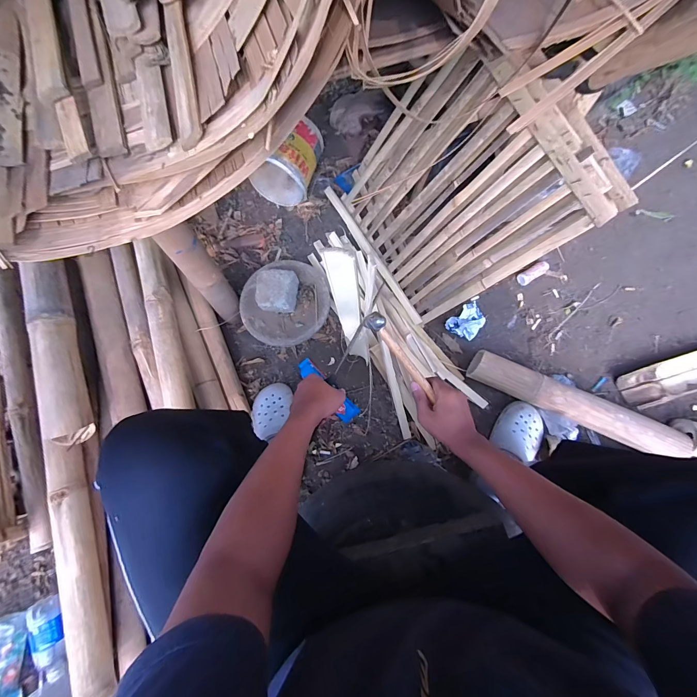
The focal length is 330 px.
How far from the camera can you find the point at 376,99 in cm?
98.4

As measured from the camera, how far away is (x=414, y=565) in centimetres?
54.1

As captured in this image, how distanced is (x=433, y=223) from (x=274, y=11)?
634 mm

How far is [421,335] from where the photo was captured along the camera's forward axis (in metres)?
0.900

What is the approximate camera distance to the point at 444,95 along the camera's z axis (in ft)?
2.406

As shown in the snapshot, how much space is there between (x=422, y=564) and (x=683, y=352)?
926 mm

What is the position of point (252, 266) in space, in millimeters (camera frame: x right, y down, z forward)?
(-294, -252, 1009)

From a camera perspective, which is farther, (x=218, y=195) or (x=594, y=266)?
(x=594, y=266)

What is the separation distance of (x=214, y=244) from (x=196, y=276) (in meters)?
0.329

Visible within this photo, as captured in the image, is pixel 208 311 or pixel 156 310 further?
pixel 208 311

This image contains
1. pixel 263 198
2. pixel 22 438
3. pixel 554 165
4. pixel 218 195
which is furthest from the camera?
pixel 263 198

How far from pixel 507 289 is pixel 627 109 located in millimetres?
742

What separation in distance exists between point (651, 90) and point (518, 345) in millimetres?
965

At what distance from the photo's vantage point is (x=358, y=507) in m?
0.660

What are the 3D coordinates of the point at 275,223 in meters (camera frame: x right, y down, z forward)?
(-0.230, -0.394, 1.041)

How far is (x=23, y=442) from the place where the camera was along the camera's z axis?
742 millimetres

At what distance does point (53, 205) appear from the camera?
316mm

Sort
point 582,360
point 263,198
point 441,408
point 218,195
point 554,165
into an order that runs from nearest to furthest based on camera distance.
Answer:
point 218,195 → point 441,408 → point 554,165 → point 582,360 → point 263,198

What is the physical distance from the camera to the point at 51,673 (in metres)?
0.698

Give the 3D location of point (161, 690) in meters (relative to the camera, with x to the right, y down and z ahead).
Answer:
(-0.117, 0.214, 0.206)

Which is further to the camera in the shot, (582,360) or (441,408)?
(582,360)

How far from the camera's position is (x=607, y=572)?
350 mm

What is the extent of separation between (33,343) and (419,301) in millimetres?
880
